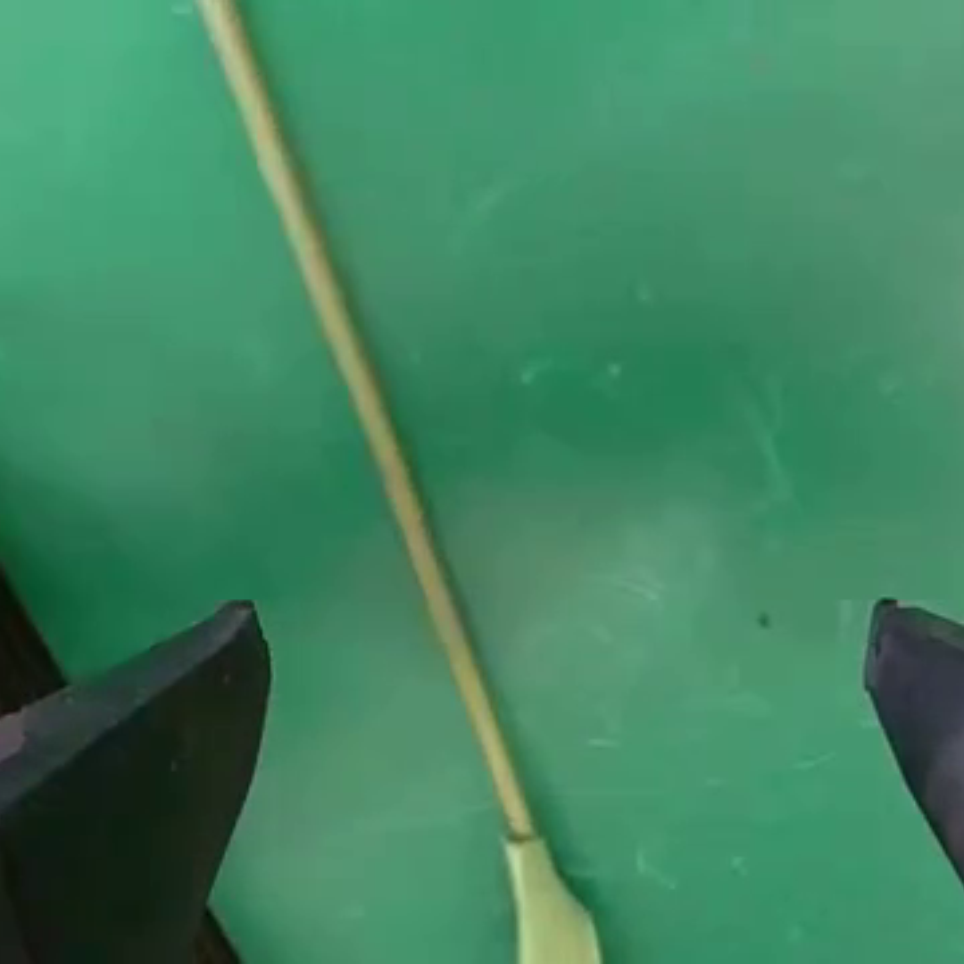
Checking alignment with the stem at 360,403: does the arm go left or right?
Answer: left
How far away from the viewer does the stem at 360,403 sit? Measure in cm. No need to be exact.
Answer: 16
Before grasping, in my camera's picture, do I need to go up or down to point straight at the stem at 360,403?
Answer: up
